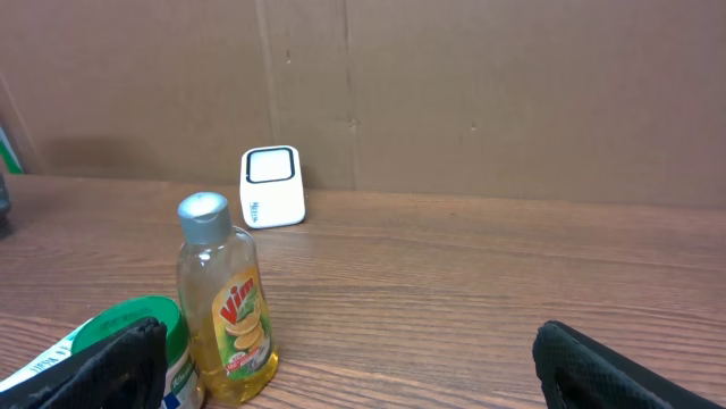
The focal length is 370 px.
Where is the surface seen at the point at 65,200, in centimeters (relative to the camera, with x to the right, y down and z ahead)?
(-54.6, -0.5, 67.5)

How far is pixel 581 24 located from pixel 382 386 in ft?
1.647

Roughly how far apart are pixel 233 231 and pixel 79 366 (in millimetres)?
191

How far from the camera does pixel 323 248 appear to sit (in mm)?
488

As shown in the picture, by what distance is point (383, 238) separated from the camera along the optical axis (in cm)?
50.5

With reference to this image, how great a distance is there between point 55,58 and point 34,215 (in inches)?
12.28

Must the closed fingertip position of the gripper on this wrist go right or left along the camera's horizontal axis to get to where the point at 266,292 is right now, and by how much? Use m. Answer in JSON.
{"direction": "left", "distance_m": 0.104}

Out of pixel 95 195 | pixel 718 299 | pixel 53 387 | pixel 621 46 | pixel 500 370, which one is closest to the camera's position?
pixel 53 387

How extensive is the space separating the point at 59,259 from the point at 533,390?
581 mm

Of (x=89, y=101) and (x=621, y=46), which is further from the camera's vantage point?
(x=89, y=101)

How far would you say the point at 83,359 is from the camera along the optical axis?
69 millimetres

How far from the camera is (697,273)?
405mm

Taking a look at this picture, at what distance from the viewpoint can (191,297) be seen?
0.809ft

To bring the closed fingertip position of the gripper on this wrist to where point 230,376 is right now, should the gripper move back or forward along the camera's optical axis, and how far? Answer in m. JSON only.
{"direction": "forward", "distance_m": 0.177}

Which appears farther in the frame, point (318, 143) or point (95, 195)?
point (95, 195)

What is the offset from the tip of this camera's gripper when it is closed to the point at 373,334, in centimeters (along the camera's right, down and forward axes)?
(1.3, 8.9, 25.2)

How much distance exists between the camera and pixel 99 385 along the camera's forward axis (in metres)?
0.070

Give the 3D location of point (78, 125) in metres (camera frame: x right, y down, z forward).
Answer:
(-0.585, -0.161, 0.759)

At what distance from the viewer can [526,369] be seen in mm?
302

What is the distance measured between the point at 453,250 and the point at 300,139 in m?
0.334

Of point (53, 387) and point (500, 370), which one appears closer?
point (53, 387)

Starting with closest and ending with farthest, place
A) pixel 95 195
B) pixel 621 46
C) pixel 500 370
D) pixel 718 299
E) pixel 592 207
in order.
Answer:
pixel 500 370 → pixel 718 299 → pixel 621 46 → pixel 592 207 → pixel 95 195

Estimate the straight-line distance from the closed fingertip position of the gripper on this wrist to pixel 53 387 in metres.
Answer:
0.061

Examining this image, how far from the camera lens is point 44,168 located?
83.6cm

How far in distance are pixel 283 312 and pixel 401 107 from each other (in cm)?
36.3

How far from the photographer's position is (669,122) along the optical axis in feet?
1.637

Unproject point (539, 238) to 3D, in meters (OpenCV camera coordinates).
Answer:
(0.239, 0.046, 0.487)
